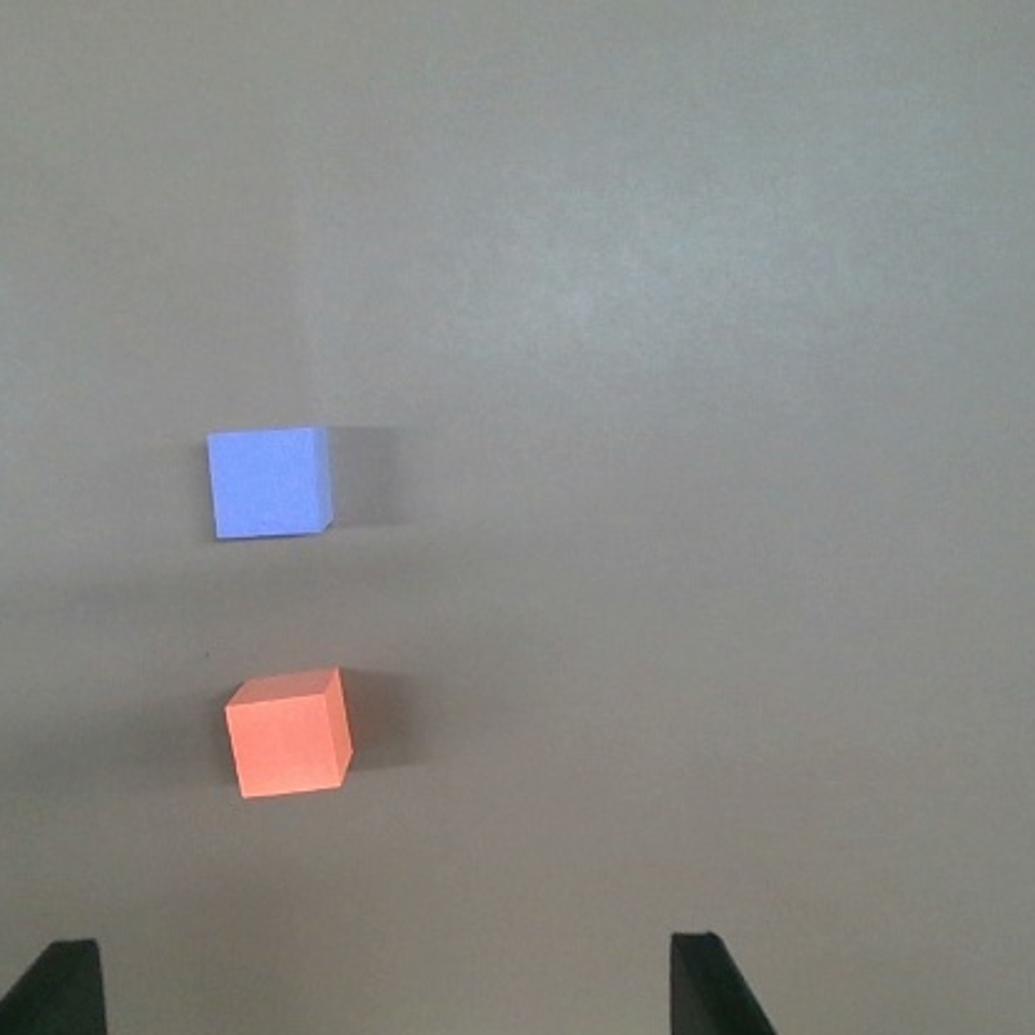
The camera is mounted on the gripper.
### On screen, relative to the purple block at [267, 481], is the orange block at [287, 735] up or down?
Down.

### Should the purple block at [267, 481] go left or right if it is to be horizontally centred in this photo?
Right.

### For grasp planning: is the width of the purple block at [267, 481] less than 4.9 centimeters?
No.

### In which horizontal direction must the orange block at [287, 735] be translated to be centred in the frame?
Right.

